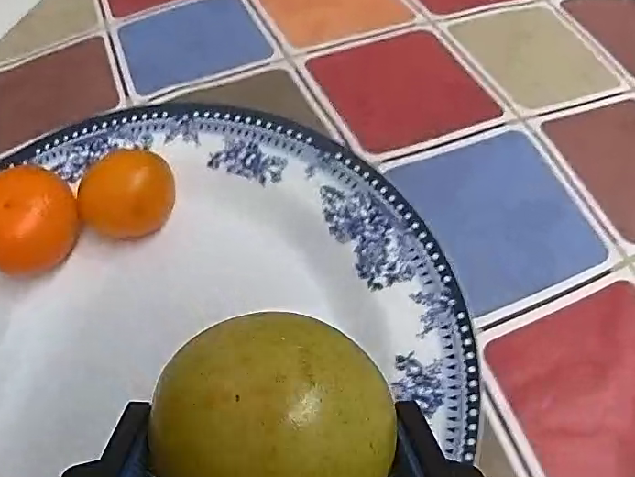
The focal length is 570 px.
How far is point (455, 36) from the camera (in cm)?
24.8
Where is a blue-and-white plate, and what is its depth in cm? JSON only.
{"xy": [280, 222], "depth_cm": 19.5}
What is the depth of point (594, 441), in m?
0.151
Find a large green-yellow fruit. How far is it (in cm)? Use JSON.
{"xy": [270, 412], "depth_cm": 8.7}
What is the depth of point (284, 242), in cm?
19.2
